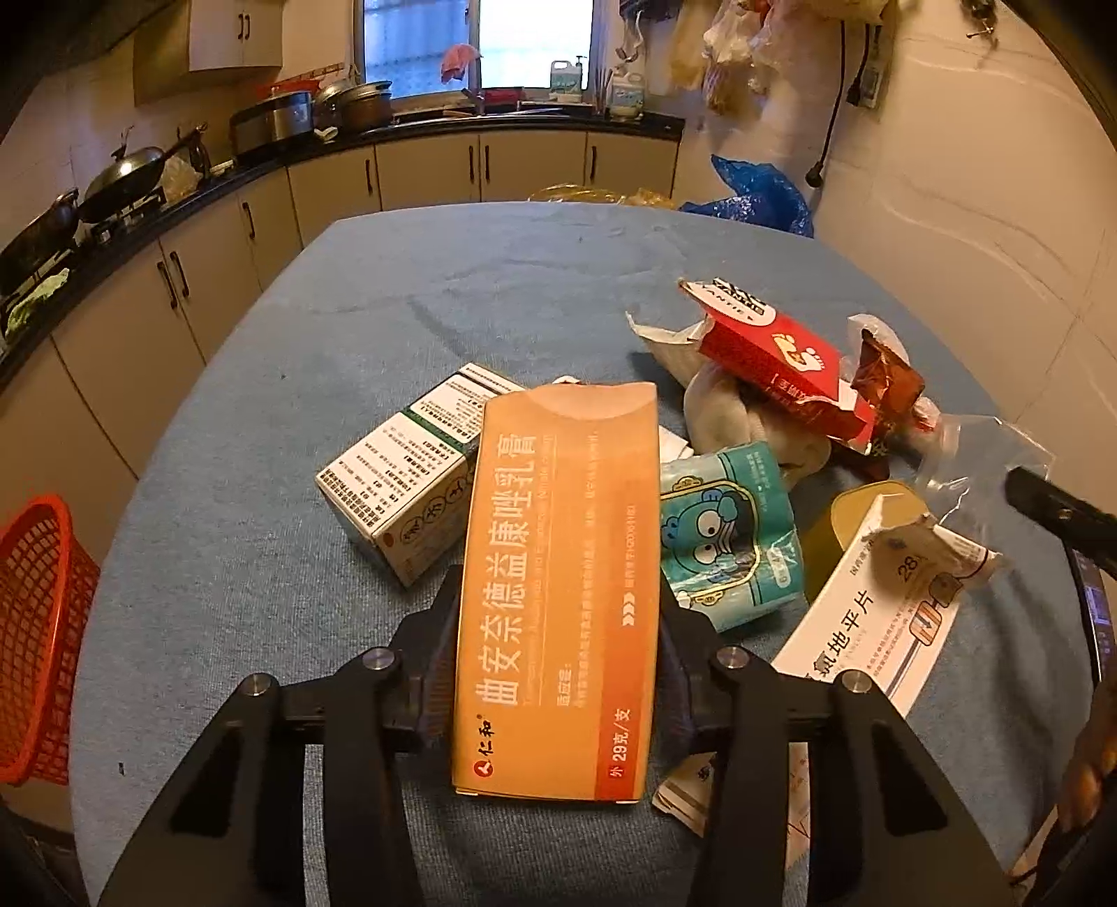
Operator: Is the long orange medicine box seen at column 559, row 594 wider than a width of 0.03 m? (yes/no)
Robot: Yes
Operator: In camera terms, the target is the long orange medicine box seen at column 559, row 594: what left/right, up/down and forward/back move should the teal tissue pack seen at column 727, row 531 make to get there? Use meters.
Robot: 0.051 m to the left, 0.009 m down, 0.029 m back
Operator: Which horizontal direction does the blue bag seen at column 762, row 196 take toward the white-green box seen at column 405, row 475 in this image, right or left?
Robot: Left
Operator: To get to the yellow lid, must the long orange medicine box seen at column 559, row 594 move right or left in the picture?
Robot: Right
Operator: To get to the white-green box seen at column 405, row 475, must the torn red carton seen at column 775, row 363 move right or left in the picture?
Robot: Left
